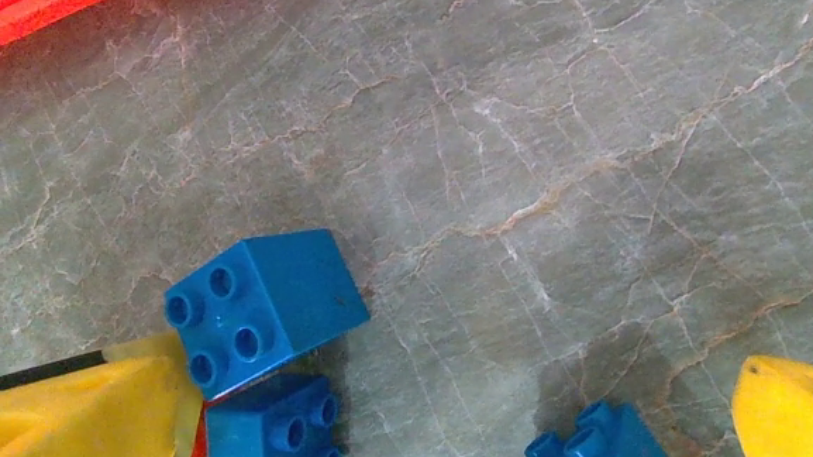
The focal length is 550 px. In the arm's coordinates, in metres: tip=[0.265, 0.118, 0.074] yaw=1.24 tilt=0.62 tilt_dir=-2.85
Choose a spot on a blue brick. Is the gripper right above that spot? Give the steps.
Blue brick: pixel (276, 294)
Going straight down, the gripper lands at: (543, 314)
Gap right in the image ≈ -0.060 m
Gap up in the image ≈ 0.008 m
Image right, in the arm's axes = (cos(yaw), sin(yaw)) = (cos(1.24), sin(1.24)) = (0.325, 0.946)
Image up, in the arm's axes = (-sin(yaw), cos(yaw)) = (-0.946, 0.325)
Move = gap right × image right + gap up × image up = -0.060 × (0.325, 0.946) + 0.008 × (-0.946, 0.325) = (-0.027, -0.054) m
New position = tip + move = (0.265, 0.118) + (-0.027, -0.054) = (0.238, 0.064) m
Distance to move = √((-0.027)² + (-0.054)²) = 0.060 m
Lined up (within 0.02 m)? 0.060 ≥ 0.02, so no
